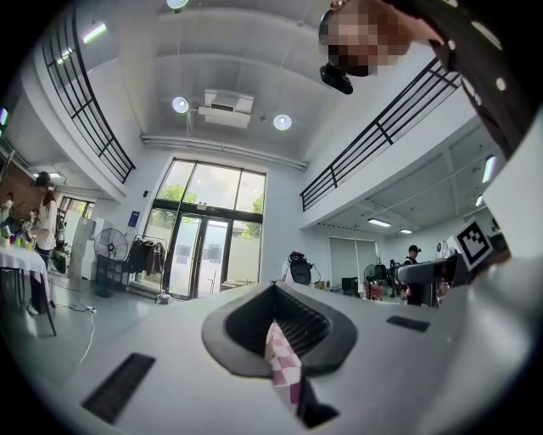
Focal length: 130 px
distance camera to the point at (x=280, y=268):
3.48m
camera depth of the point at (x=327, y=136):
3.43m
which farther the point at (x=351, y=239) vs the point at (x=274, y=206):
The point at (x=351, y=239)
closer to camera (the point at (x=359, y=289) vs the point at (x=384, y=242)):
The point at (x=359, y=289)
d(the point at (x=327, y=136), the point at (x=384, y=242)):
6.08m
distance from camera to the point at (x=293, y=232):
3.96m
